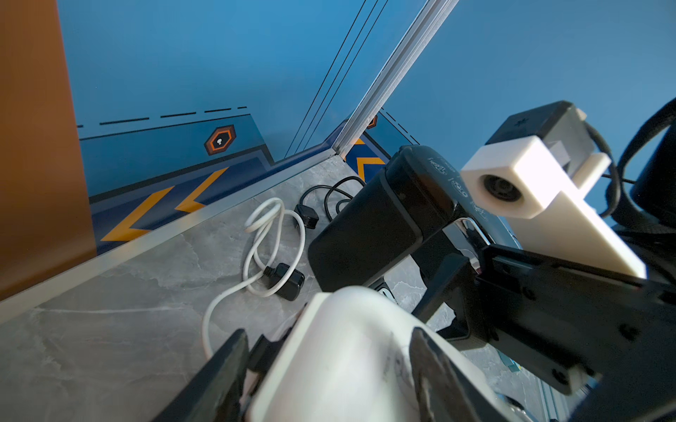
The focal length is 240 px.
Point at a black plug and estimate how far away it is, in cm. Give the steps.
Position in the image: (306, 211)
Edges: (300, 203), (315, 226)
Span in pixels = sqrt((315 - 300)^2 + (226 - 203)^2) = 27 px
Physical span ≈ 4.7 cm
Distance from the camera = focal length * physical span / span in pixels = 240 * 4.7 / 27 = 41.8 cm
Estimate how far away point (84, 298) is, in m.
0.232
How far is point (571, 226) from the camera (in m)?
0.119
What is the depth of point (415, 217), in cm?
27.3
